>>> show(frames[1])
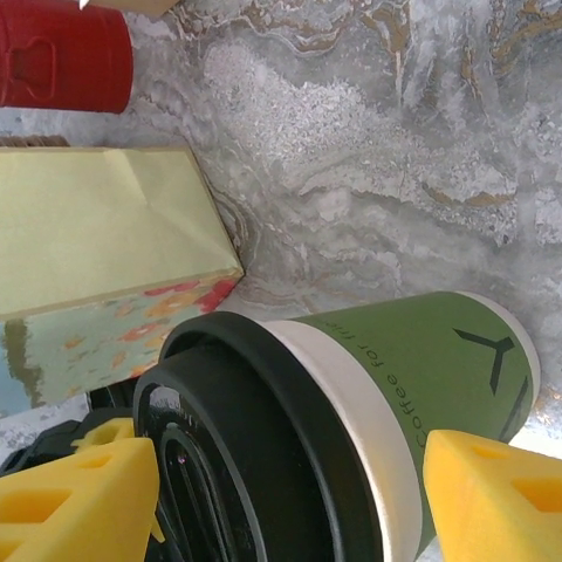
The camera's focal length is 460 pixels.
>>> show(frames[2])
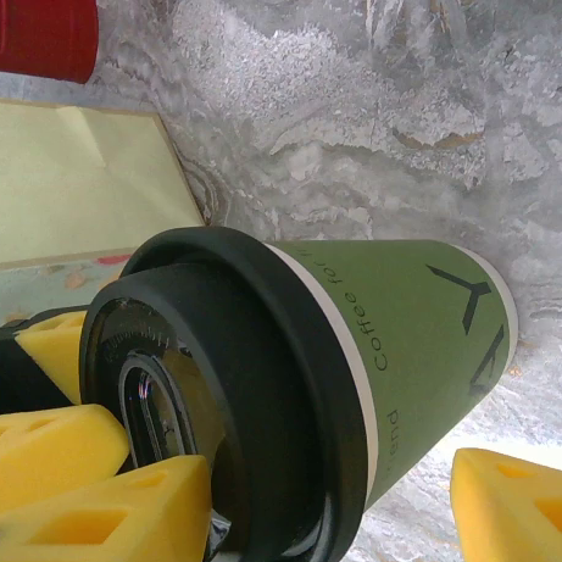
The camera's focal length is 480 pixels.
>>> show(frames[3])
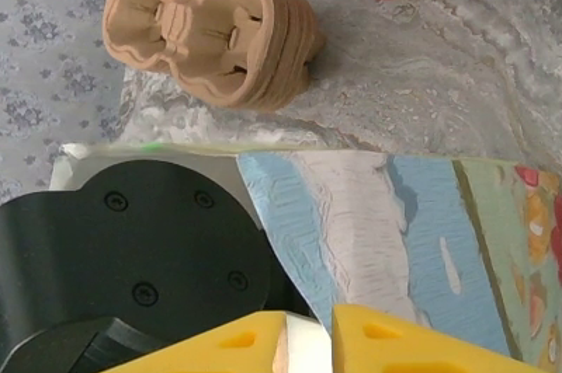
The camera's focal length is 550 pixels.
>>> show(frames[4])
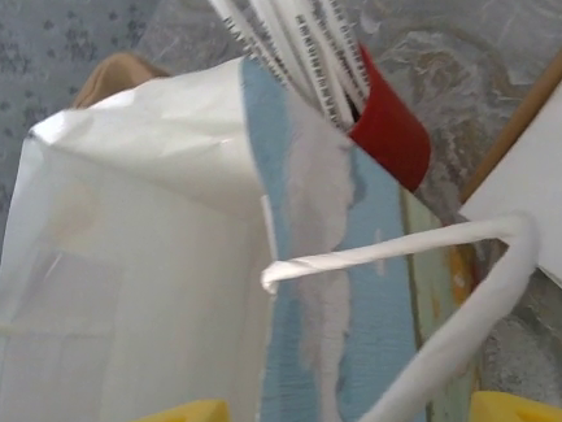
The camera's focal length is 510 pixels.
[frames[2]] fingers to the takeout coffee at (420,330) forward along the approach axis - 3.2 cm
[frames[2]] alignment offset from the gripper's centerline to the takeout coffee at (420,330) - 2.3 cm right, 1.4 cm up
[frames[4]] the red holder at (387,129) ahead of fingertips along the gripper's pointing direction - 27.0 cm
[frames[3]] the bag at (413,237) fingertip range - 10.1 cm
